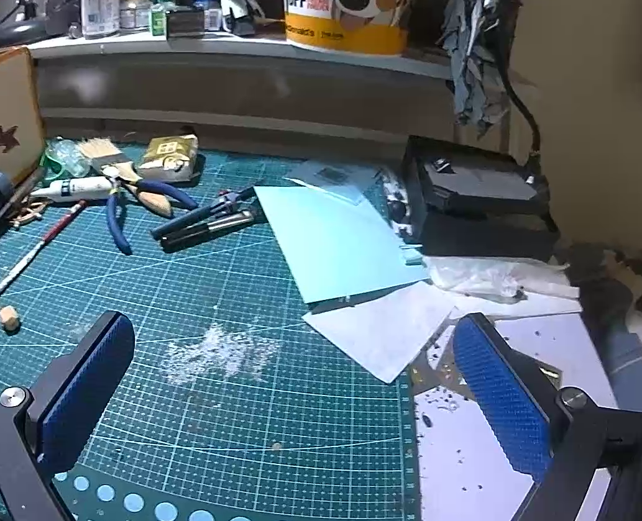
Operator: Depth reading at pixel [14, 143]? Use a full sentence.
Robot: The range from the camera to pixel [14, 143] is 32.0 cm.
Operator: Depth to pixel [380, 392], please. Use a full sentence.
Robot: In this image, the depth of pixel [380, 392] is roughly 23.6 cm.
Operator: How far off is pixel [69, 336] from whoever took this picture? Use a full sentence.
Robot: From the viewpoint of this photo, pixel [69, 336] is 22.8 cm away.
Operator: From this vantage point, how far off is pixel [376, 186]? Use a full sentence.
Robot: From the look of it, pixel [376, 186] is 42.2 cm from the camera.
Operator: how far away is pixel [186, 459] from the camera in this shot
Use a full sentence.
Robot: Measured from the camera, pixel [186, 459] is 18.6 cm away.
